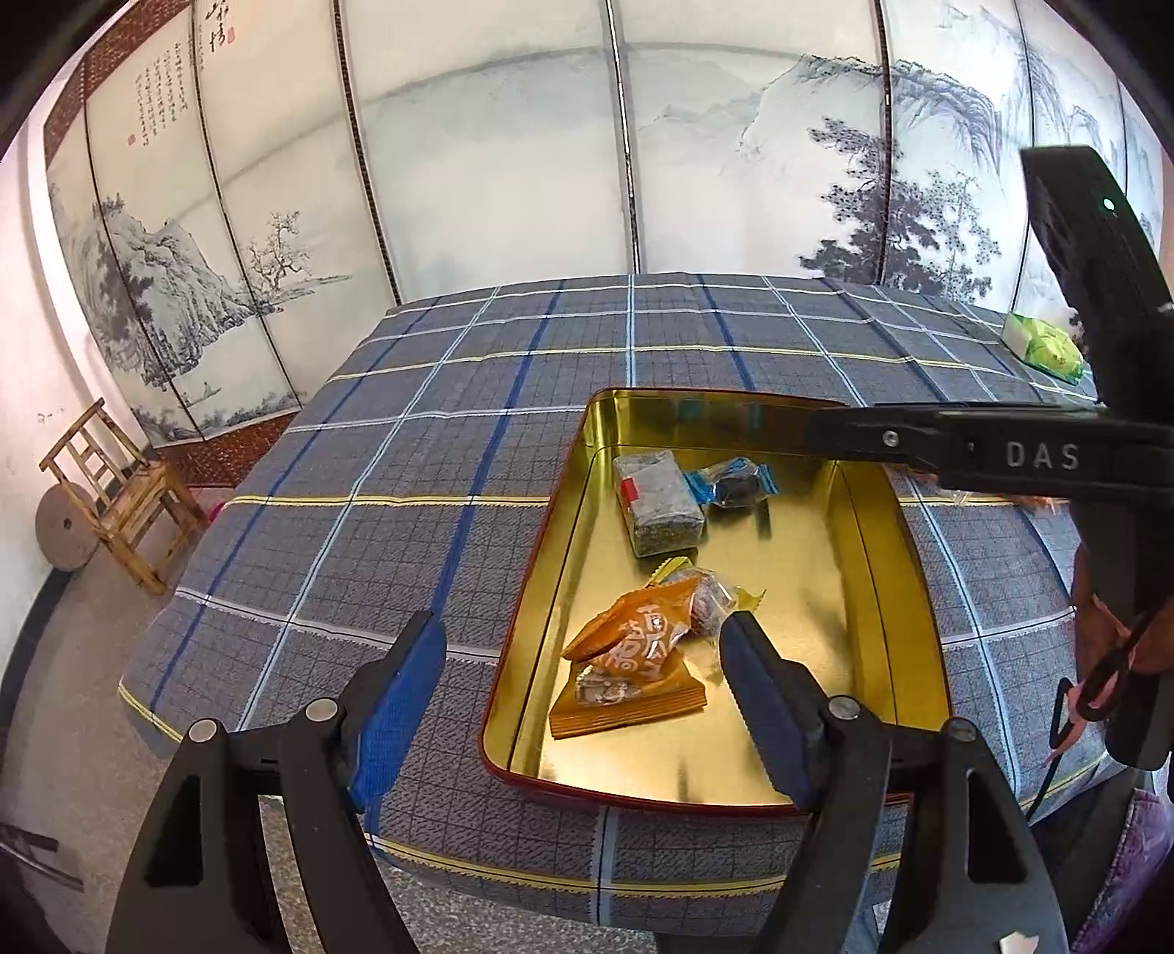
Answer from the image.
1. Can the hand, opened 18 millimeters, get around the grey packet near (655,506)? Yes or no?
no
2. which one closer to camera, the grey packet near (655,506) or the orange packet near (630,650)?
the orange packet
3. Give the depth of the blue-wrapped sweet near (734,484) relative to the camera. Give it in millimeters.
~253 millimeters
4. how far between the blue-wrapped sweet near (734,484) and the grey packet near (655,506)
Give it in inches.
~2.2 inches
